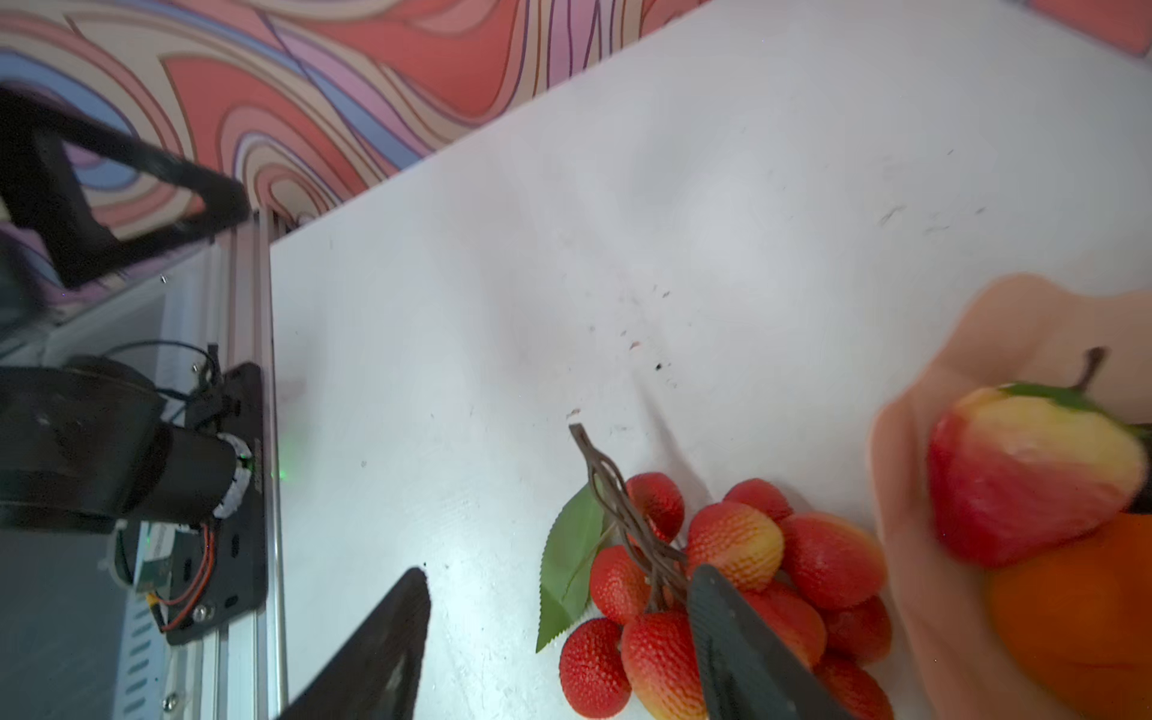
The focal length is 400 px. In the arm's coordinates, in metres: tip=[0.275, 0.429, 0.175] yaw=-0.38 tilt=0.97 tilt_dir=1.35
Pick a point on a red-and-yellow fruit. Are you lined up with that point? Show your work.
Red-and-yellow fruit: pixel (734, 536)
Where the gripper would land if lowered vertically: (611, 584)
Offset right in the image ~ 0.056 m
Offset up in the image ~ 0.017 m
Image right, in the arm's axes = (cos(yaw), sin(yaw)) = (cos(-0.38), sin(-0.38)) = (0.929, -0.371)
Image up, in the arm's axes = (-sin(yaw), cos(yaw)) = (0.371, 0.929)
Move = offset right * image right + offset up * image up = 0.056 * (0.929, -0.371) + 0.017 * (0.371, 0.929) = (0.058, -0.005) m
Goal = tip + move = (0.275, 0.429) + (0.058, -0.005) = (0.333, 0.424) m
Distance to move = sqrt(0.058**2 + (-0.005)**2) = 0.058 m
Lined up (within 0.02 m)? 0.058 >= 0.02, so no
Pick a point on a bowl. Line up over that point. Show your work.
Bowl: pixel (1029, 326)
Where the gripper would land if lowered vertically: (611, 584)
Offset right in the image ~ 0.216 m
Offset up in the image ~ 0.106 m
Image right, in the arm's axes = (cos(yaw), sin(yaw)) = (cos(-0.38), sin(-0.38)) = (0.929, -0.371)
Image up, in the arm's axes = (-sin(yaw), cos(yaw)) = (0.371, 0.929)
Move = offset right * image right + offset up * image up = 0.216 * (0.929, -0.371) + 0.106 * (0.371, 0.929) = (0.240, 0.018) m
Goal = tip + move = (0.275, 0.429) + (0.240, 0.018) = (0.515, 0.447) m
Distance to move = sqrt(0.240**2 + 0.018**2) = 0.241 m
Lined up to begin with (within 0.02 m)? 0.241 >= 0.02, so no
